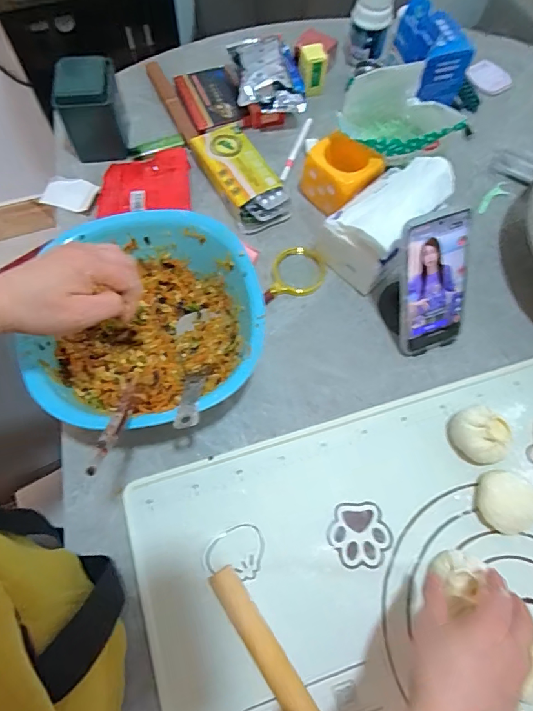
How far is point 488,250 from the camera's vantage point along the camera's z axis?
64.4 cm

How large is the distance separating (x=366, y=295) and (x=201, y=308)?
21.7cm

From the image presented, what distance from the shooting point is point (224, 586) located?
0.436m

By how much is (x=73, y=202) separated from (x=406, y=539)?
1.979ft

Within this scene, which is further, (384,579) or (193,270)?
(193,270)

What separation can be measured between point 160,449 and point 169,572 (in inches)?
4.98

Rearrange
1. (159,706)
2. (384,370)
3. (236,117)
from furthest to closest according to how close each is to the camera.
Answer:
(236,117), (384,370), (159,706)

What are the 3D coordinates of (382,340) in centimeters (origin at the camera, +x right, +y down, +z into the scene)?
(14.7, -1.9, 57.7)

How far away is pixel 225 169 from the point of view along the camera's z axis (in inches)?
24.89

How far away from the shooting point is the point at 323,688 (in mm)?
427

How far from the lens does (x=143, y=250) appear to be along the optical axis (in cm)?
55.0

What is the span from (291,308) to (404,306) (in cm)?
14.2

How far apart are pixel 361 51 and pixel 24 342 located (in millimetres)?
699

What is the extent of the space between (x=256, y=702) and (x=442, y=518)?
0.257m

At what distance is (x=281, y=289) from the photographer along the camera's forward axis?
23.13 inches

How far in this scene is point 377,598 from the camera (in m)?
0.453

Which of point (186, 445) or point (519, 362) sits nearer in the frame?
point (186, 445)

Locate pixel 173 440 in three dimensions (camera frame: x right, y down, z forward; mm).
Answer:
(-105, 97, 514)

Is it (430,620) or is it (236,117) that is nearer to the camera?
(430,620)

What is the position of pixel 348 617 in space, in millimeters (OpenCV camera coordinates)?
(80, 257, 446)

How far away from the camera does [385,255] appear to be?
0.516 meters

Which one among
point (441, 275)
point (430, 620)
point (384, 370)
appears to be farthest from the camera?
point (384, 370)

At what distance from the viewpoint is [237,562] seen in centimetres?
46.4
